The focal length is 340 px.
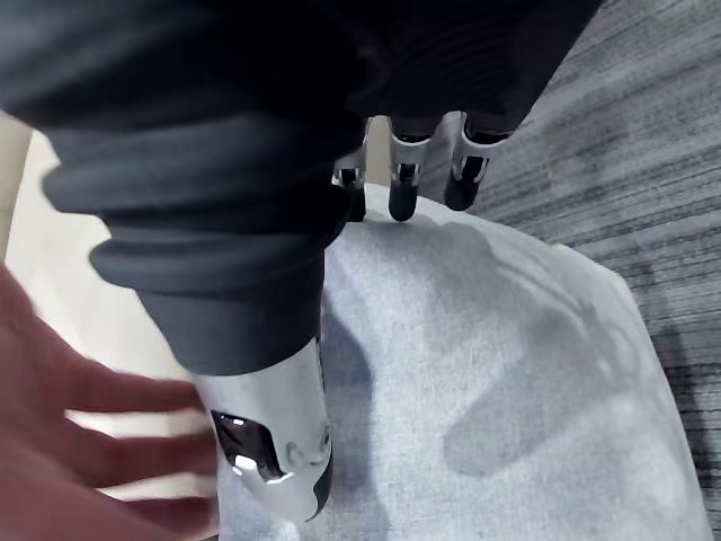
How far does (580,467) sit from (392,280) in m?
0.11

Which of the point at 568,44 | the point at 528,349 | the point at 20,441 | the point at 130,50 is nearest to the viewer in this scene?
the point at 130,50

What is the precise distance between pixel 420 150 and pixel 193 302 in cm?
11.5

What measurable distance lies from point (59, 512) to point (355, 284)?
117 millimetres

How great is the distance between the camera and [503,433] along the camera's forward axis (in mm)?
133

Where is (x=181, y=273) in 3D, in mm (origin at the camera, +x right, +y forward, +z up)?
(-29, 58, 2)

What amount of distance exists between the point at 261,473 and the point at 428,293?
9.5cm

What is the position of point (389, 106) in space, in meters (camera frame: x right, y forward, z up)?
(0.008, 0.071, 0.037)

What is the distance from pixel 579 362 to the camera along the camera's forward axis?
0.523ft

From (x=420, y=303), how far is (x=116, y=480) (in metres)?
0.13

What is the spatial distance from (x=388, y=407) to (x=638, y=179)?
0.63 meters

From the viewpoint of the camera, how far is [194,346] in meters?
0.07

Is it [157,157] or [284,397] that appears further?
[284,397]

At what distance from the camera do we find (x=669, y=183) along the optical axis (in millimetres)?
512

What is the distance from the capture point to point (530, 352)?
0.15 meters

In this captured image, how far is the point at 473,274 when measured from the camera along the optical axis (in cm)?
15.8

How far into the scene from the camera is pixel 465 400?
0.445ft

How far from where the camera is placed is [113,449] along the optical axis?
0.12m

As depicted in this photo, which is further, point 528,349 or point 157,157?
point 528,349

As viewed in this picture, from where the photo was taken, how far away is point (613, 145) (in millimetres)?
558

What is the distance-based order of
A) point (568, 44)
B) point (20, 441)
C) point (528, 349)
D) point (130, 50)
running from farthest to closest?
point (528, 349), point (20, 441), point (568, 44), point (130, 50)

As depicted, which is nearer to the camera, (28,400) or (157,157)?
(157,157)

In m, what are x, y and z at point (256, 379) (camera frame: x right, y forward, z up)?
(-0.020, 0.072, -0.020)
